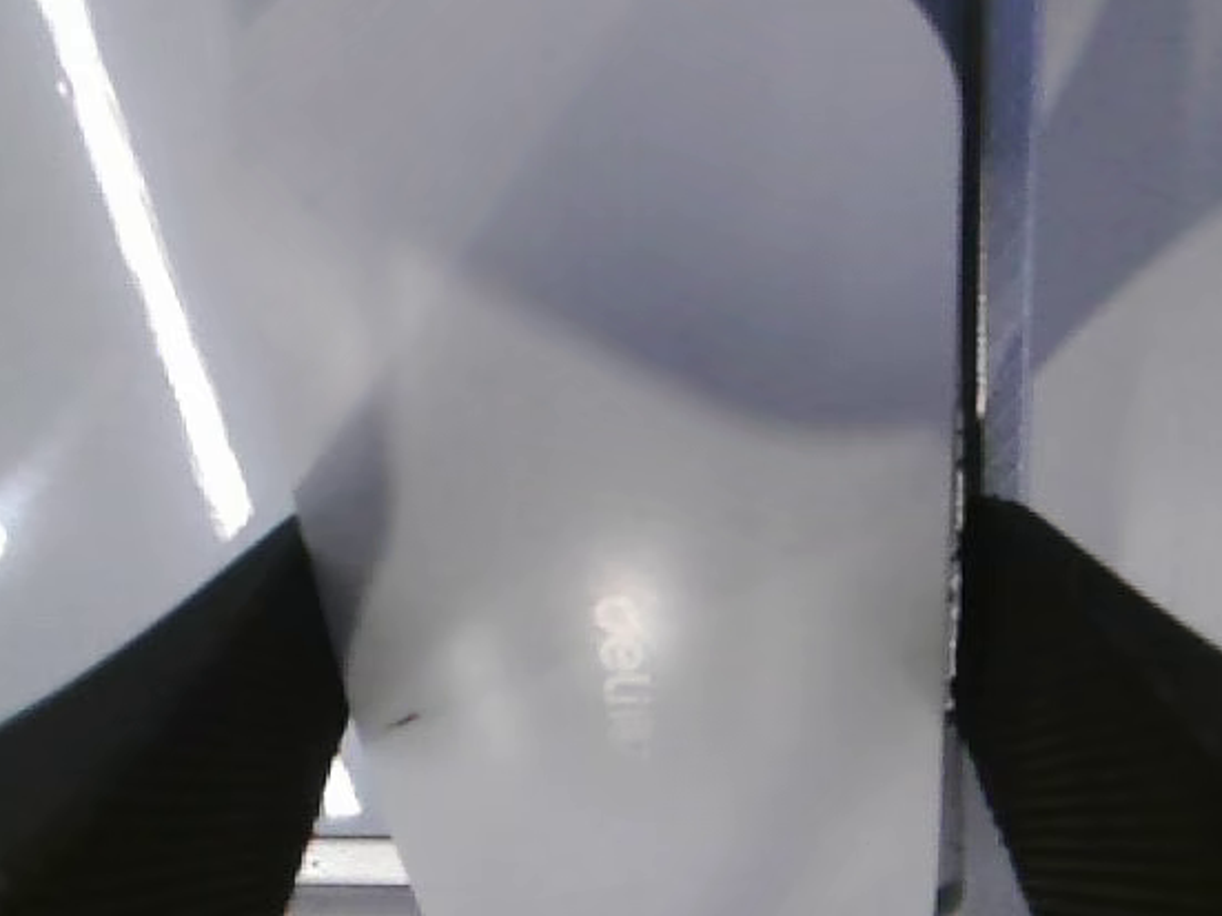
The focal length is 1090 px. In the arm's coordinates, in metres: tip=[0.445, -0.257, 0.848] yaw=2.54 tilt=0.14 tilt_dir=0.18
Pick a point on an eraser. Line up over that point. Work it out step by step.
Eraser: at (657, 409)
Where the gripper would land: (651, 571)
Error right in the image ~ 0.002 m
Error up in the image ~ 0.031 m
Image right, in the arm's axes = (cos(yaw), sin(yaw)) = (cos(2.54), sin(2.54)) = (-0.824, 0.566)
Image up, in the arm's axes = (-sin(yaw), cos(yaw)) = (-0.566, -0.824)
Move = error right * image right + error up * image up = 0.002 * (-0.824, 0.566) + 0.031 * (-0.566, -0.824) = (-0.019, -0.024) m
Target = tip + move = (0.445, -0.257) + (-0.019, -0.024) = (0.426, -0.281) m
Length of the move = sqrt((-0.019)**2 + (-0.024)**2) = 0.031 m
Lined up before moving (within 0.02 m)? 0.031 >= 0.02, so no
